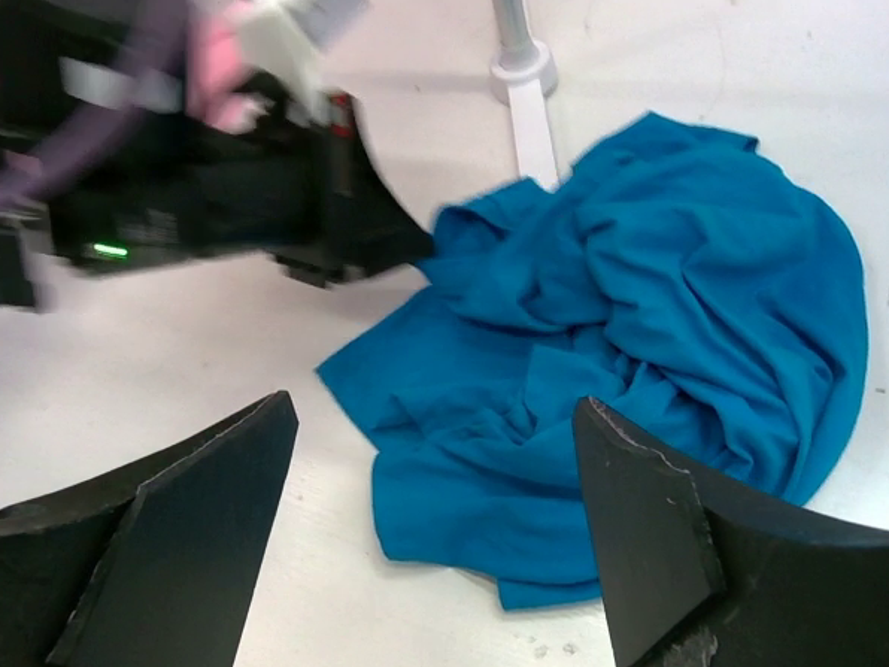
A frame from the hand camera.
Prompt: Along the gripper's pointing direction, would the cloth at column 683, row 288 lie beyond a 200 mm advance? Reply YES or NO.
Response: NO

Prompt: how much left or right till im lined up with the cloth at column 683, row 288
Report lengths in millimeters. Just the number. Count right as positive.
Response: 128

